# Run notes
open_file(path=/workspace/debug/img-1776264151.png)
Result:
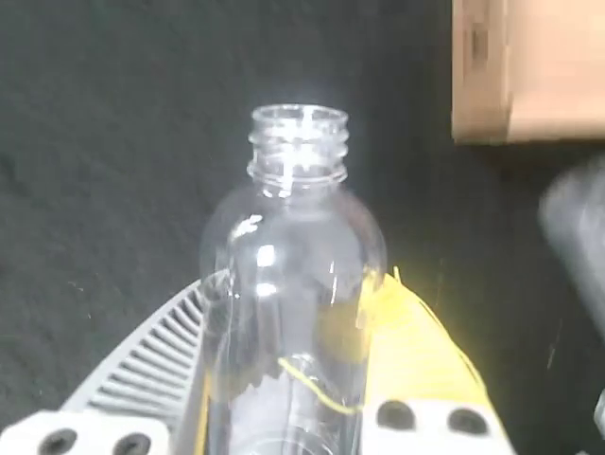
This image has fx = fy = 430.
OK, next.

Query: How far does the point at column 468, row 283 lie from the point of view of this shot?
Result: It's about 18.1cm away.
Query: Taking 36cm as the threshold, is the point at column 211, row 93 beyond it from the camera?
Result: no
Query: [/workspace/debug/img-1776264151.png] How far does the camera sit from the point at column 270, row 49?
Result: It's about 17.9cm away.
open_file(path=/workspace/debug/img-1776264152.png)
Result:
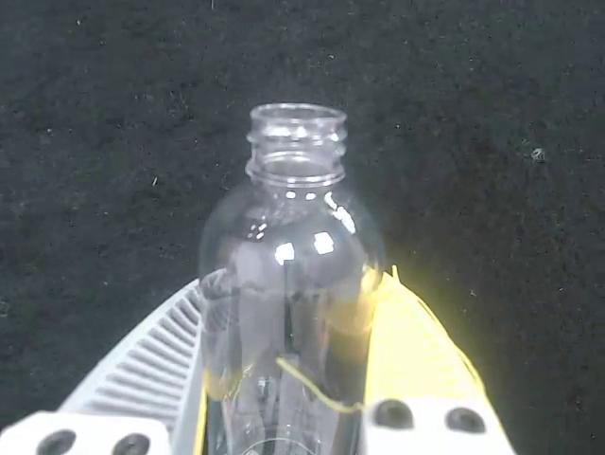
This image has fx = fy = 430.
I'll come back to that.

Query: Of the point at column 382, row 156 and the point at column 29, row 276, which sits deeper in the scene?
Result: My answer is the point at column 382, row 156.
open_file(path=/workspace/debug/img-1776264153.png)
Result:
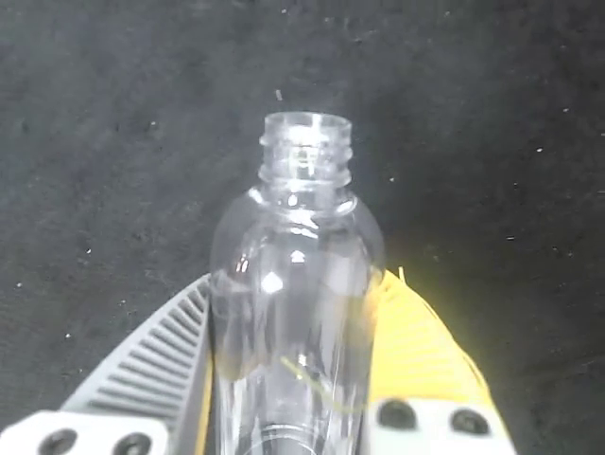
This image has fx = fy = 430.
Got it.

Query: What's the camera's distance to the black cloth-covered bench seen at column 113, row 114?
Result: 15.0cm or so.
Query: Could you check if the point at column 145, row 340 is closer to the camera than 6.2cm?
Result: no
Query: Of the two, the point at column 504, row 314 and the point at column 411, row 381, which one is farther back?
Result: The point at column 504, row 314, I'd say.
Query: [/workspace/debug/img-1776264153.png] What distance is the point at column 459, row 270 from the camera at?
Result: Depth: 16.0cm.
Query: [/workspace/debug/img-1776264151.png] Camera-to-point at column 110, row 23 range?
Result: Estimated at 18.5cm.
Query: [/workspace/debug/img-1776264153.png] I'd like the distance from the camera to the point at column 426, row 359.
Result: 9.5cm from the camera.
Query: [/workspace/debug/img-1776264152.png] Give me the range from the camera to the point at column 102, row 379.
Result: Looks like 8.7cm.
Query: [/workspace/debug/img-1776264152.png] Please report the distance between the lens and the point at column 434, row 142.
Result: It's 21.2cm away.
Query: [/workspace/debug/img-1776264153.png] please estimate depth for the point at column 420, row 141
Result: The point at column 420, row 141 sits about 14.6cm away.
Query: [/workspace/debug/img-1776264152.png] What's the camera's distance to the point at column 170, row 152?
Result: The depth is 18.3cm.
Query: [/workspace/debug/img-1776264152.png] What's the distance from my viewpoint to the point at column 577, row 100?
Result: Looks like 23.9cm.
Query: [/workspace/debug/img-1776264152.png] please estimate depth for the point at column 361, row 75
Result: Approximately 20.5cm.
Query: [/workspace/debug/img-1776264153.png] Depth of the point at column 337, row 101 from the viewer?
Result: The depth is 14.4cm.
